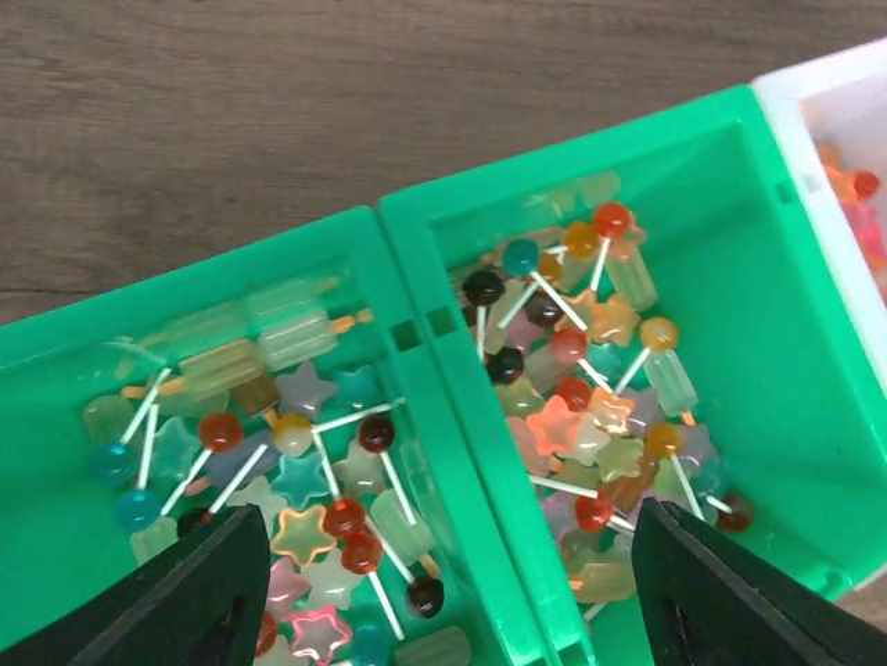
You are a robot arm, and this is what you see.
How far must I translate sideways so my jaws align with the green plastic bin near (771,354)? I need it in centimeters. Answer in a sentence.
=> The left/right gap between the gripper fingers and the green plastic bin near (771,354) measures 10.7 cm right.
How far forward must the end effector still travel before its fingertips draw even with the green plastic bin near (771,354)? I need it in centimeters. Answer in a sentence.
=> Depth-wise, along the approach, the green plastic bin near (771,354) lies in front of the fingers by 8.9 cm.
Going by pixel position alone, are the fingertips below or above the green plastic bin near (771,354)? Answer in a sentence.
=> In the camera image, the fingertips are below the green plastic bin near (771,354).
